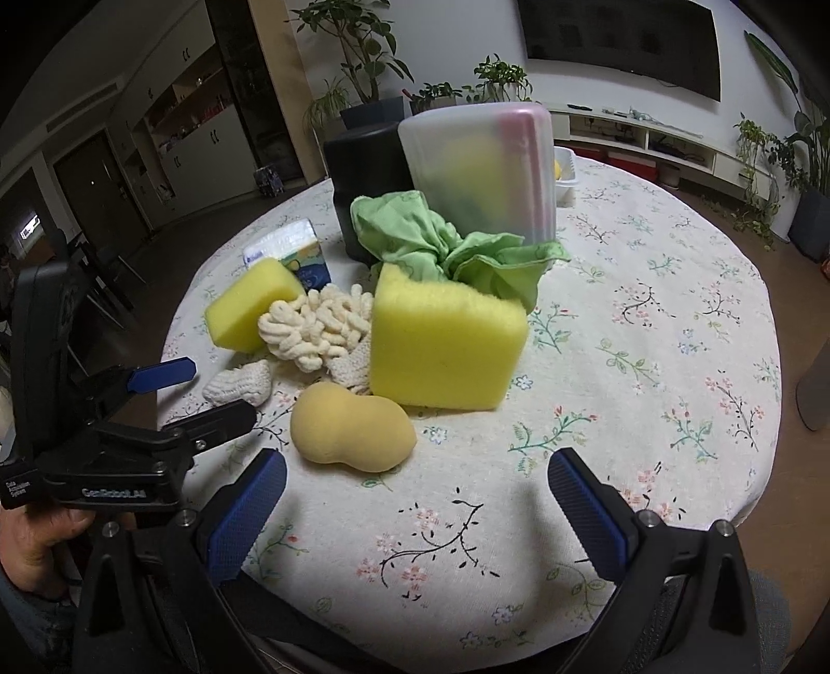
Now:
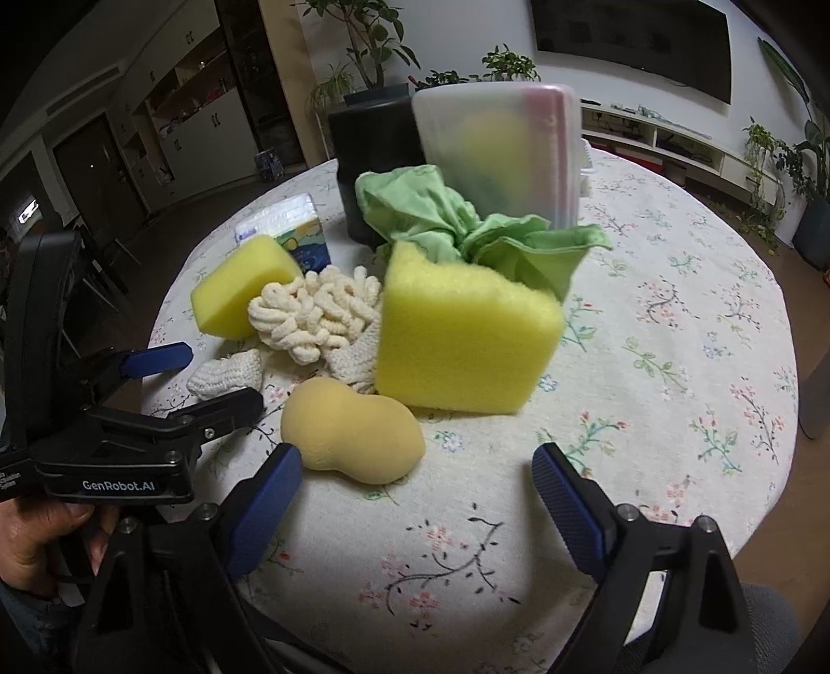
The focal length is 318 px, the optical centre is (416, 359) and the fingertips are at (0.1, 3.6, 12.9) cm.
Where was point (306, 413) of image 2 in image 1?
[312, 414]
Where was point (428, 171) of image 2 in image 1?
[413, 197]
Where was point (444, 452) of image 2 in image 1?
[432, 444]
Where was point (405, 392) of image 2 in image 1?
[397, 393]
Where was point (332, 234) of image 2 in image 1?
[331, 253]
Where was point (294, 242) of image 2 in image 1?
[297, 264]
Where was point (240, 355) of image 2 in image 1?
[251, 365]
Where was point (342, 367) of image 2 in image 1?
[341, 373]
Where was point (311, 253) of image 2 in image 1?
[312, 273]
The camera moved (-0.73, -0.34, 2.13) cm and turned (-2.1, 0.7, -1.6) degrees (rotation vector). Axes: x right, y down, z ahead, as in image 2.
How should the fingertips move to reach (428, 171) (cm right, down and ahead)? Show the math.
Same point in image 1: (413, 197)
Lens distortion: too large to triangulate
Estimated depth ≈ 14.5 cm
Right of the camera ≈ 0.7 cm
Down from the camera ≈ -9.8 cm
From the fingertips = (right, down, depth) - fingertips = (0.7, -9.8, 14.5) - (0.1, 3.6, 12.9) = (0.6, -13.4, 1.6) cm
Between the fingers? no
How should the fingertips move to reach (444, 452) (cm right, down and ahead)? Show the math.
Same point in image 1: (432, 444)
Lens distortion: small
Without the rotation = (432, 444) rotated by (2.1, -0.7, 1.6) degrees = (426, 432)
Shift in y = 432 - 452 = -20 px
Pixels from centre = 432 - 359 = 73 px
Depth = (focal length × move down - pixels from centre × move ahead) / shift = (318 × (-0.34) - 73 × 2.13) / (-20) = (-108.12 - 155.49) / (-20) = -263.61 / (-20) = 13.2 cm
Right of the camera = (x - centre x) × depth / focal length = (444 - 416) × 13.2 / 318 = 1.2 cm
Down from the camera = (y - centre y) × depth / focal length = (452 - 359) × 13.2 / 318 = 3.9 cm
From the fingertips = (right, down, depth) - fingertips = (1.2, 3.9, 13.2) - (0.1, 3.6, 12.9) = (1.1, 0.3, 0.3) cm
Between the fingers? yes
